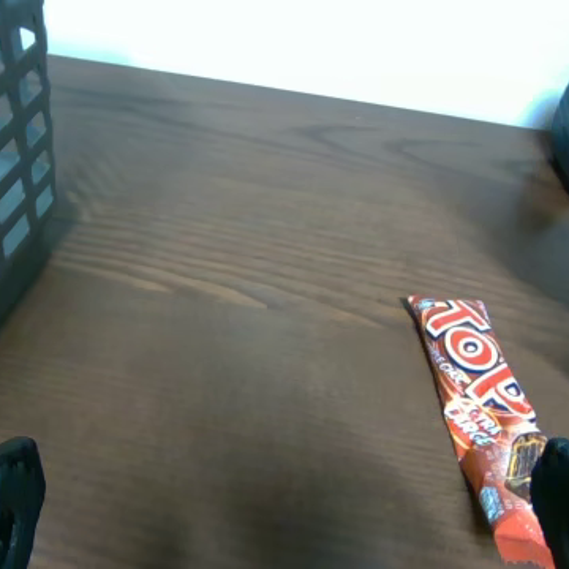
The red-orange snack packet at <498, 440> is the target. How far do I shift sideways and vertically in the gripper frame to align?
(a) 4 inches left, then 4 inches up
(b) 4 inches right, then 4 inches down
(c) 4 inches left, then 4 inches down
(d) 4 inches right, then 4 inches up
(b) 4 inches right, then 4 inches down
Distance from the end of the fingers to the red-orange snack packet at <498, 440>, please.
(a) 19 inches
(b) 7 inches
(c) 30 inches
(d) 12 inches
(b) 7 inches
